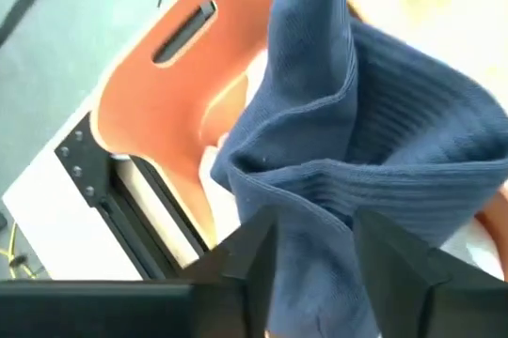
Which way is the blue ribbed cloth at 398,169 from the fingertips, left or right, and how far, in mm? A rough figure will do. Leave out the unit. Positive means right.
27
